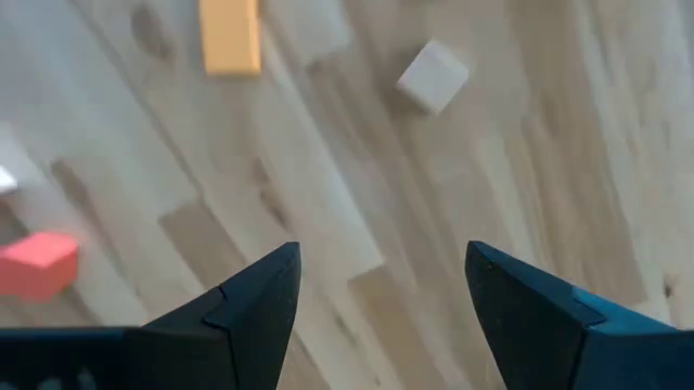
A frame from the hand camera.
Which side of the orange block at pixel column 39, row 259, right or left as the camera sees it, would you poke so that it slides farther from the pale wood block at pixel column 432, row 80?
right

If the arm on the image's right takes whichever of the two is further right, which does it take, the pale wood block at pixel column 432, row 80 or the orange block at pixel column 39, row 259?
the pale wood block

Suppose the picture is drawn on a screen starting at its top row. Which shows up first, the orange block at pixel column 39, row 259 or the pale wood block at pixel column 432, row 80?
the pale wood block

